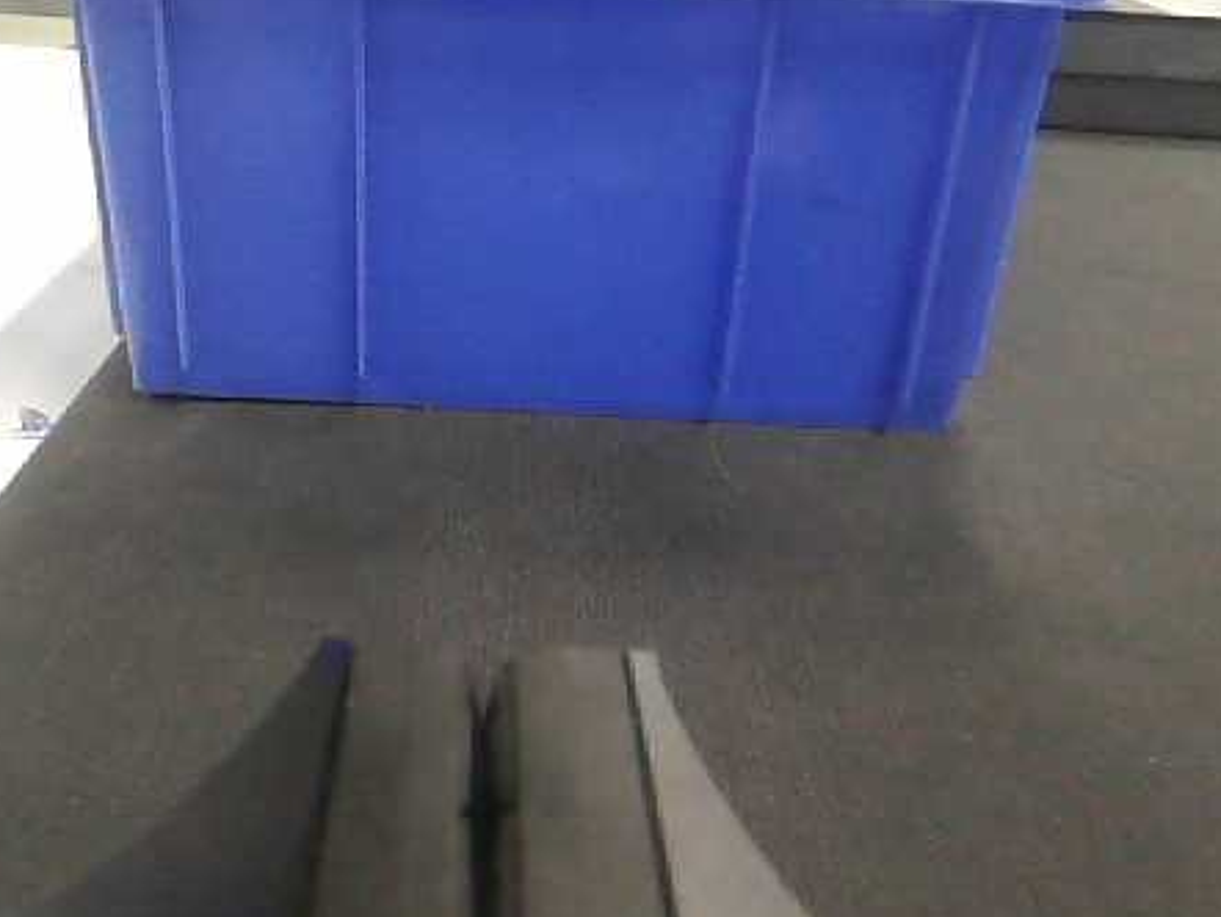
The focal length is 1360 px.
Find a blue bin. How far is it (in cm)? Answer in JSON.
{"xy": [556, 153], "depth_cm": 46.8}
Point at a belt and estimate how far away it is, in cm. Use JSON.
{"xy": [987, 672], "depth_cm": 37.3}
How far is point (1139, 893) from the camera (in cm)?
29.7
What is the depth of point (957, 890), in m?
0.296
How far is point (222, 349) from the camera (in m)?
0.508
